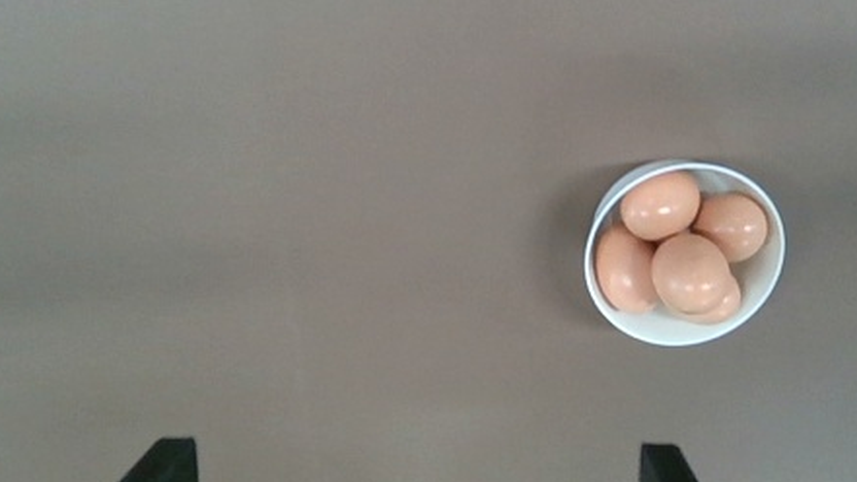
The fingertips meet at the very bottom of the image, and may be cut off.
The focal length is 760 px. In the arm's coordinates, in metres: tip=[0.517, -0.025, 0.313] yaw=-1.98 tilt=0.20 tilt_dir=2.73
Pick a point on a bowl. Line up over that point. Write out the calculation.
Bowl: pixel (685, 253)
Spot straight below the gripper: (451, 122)
Error right in the image ≈ 0.129 m
Error up in the image ≈ -0.059 m
Image right, in the arm's axes = (cos(yaw), sin(yaw)) = (cos(-1.98), sin(-1.98)) = (-0.398, -0.917)
Image up, in the arm's axes = (-sin(yaw), cos(yaw)) = (0.917, -0.398)
Move = error right * image right + error up * image up = 0.129 * (-0.398, -0.917) + (-0.059) * (0.917, -0.398) = (-0.105, -0.095) m
Goal = tip + move = (0.517, -0.025) + (-0.105, -0.095) = (0.412, -0.120) m
Length of the move = sqrt((-0.105)^2 + (-0.095)^2) = 0.142 m
Lined up before moving (within 0.02 m)? 0.142 >= 0.02, so no
